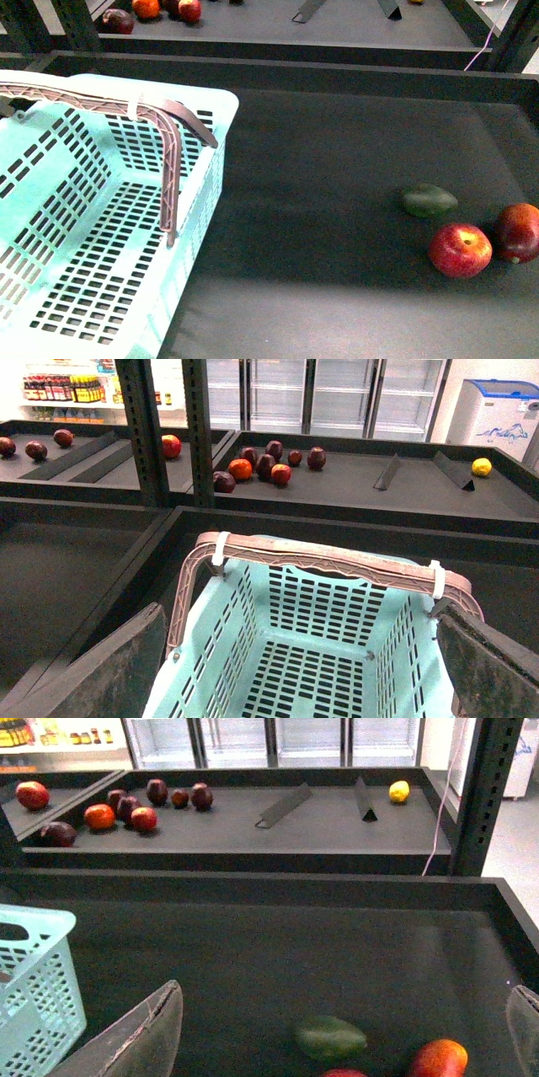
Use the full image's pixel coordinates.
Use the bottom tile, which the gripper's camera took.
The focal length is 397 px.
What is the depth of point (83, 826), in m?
1.256
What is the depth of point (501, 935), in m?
0.745
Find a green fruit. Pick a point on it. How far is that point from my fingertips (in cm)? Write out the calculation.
Where the fingertips would meet: at (343, 998), depth ≈ 10.0 cm
Green fruit: at (331, 1038), depth ≈ 51.8 cm
Ahead = object depth − fingertip depth = 51.8 − 10.0 = 41.8 cm
Right of the fingertips ≈ 1.7 cm
Down from the fingertips ≈ 14.8 cm
Total distance = √(ahead² + right² + down²) = √(41.8² + 1.7² + 14.8²) = 44.4 cm
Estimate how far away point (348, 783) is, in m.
1.535
